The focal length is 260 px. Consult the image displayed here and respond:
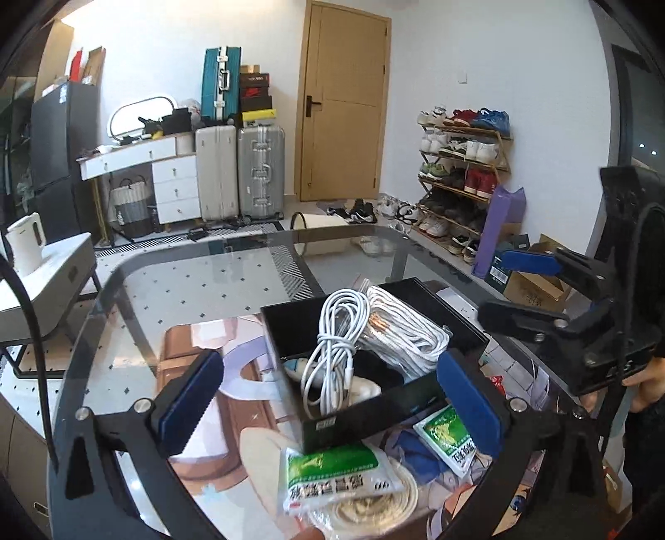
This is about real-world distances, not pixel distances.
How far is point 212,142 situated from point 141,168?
0.622 meters

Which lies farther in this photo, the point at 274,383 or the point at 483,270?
the point at 483,270

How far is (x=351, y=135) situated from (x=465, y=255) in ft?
5.289

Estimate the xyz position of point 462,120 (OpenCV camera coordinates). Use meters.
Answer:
(0.813, -0.967, 1.217)

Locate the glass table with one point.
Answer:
(187,283)

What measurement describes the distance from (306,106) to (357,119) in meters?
0.541

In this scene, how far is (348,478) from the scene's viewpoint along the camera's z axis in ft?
0.429

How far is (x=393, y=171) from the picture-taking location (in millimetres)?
2394

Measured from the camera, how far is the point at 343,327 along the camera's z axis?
0.695ft

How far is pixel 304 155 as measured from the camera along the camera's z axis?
2208 mm

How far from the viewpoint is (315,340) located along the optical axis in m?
0.259

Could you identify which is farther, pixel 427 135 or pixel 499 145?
pixel 427 135

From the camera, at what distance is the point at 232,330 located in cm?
28.9

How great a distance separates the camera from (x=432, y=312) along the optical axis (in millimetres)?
255

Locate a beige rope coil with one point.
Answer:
[374,503]

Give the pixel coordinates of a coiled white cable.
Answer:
[337,345]

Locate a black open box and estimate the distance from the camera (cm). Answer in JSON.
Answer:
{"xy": [362, 420], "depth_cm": 15.6}

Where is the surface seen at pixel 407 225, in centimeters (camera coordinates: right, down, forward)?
(61.4, -41.3, 199.6)

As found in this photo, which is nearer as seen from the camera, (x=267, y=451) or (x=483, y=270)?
(x=267, y=451)

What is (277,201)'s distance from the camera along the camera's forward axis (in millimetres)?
1855

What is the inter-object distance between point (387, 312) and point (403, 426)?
110 millimetres
